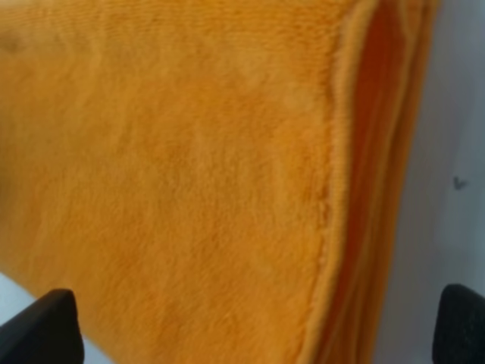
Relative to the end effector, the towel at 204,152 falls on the left.
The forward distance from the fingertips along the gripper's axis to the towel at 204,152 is 60 millimetres.
